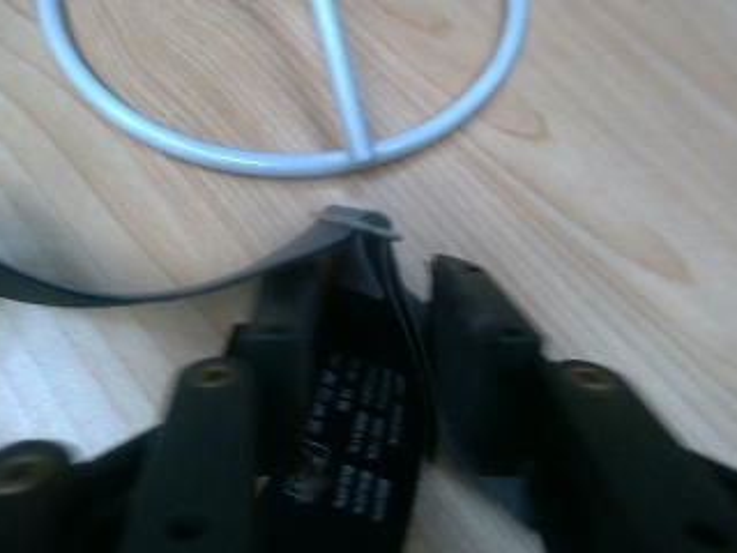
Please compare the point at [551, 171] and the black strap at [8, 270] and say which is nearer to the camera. The black strap at [8, 270]
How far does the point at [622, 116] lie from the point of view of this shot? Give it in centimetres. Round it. 14 cm
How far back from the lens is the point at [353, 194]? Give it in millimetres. 124 mm
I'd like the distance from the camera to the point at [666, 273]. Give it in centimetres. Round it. 13 cm
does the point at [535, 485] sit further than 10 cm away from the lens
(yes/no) No
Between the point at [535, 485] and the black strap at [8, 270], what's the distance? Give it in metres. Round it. 0.11 m
